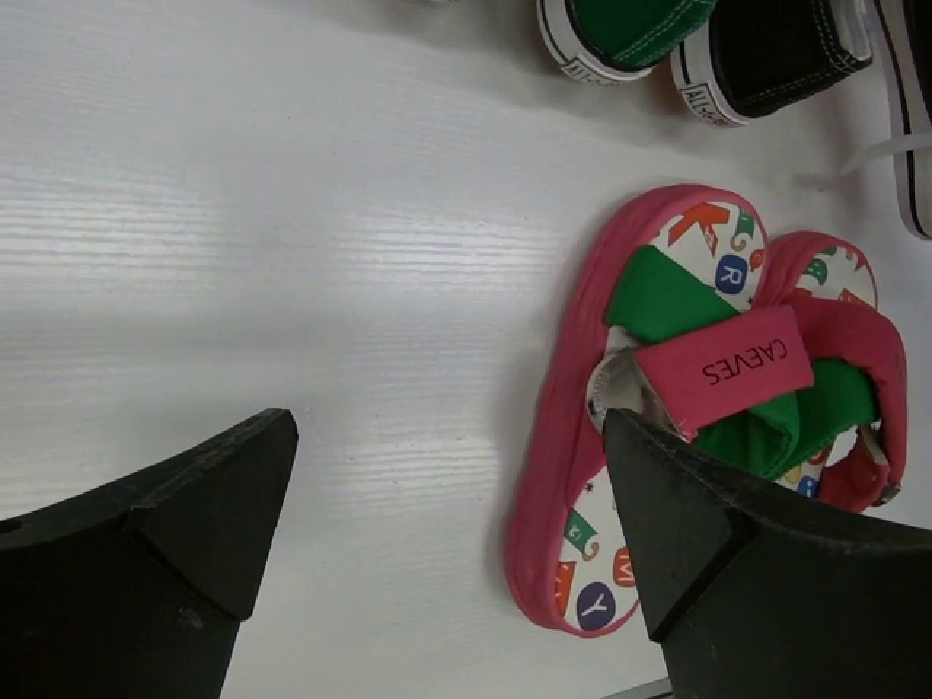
Q: How far are the pincers' tips from the flip-flop at (855, 350) in m?
A: 0.253m
